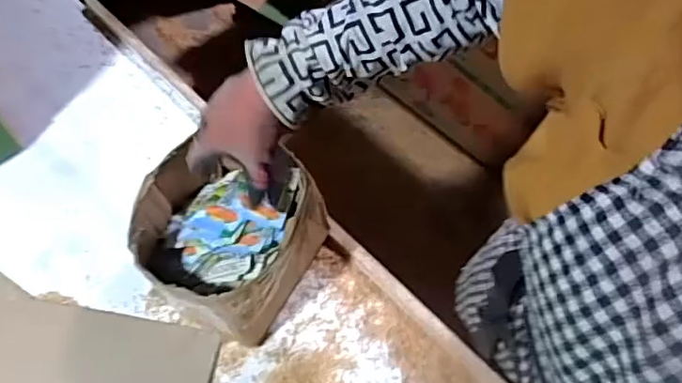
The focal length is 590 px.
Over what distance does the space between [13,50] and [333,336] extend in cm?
62.0

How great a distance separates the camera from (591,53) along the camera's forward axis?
284 millimetres

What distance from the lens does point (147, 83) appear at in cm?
83.1

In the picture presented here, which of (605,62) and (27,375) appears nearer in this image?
(605,62)

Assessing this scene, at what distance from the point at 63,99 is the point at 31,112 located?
43mm

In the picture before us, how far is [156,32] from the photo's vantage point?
6.001 feet

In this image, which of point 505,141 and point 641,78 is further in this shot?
point 505,141

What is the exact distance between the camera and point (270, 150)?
1.697ft

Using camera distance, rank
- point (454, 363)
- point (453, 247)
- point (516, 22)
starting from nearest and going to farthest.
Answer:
point (516, 22) < point (454, 363) < point (453, 247)

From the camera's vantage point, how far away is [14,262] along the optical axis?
69.2 centimetres

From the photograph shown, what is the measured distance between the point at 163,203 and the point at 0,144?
26.6 cm

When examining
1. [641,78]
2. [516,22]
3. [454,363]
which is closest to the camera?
[641,78]

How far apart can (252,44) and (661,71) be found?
332mm

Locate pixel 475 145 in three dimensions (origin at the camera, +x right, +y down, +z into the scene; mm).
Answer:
(333, -113, 1464)

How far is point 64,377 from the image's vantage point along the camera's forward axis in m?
0.62

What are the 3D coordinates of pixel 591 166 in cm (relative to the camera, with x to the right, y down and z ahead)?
(11.9, -1.2, 28.2)

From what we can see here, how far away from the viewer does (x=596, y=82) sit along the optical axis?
0.28m

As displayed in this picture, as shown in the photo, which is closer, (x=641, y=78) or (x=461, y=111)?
(x=641, y=78)

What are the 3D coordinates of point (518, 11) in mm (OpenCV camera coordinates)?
(104, -105, 347)

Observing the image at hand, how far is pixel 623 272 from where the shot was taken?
11.01 inches

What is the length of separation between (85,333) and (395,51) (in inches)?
18.03

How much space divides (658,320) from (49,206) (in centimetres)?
68.8

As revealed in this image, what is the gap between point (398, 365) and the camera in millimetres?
629
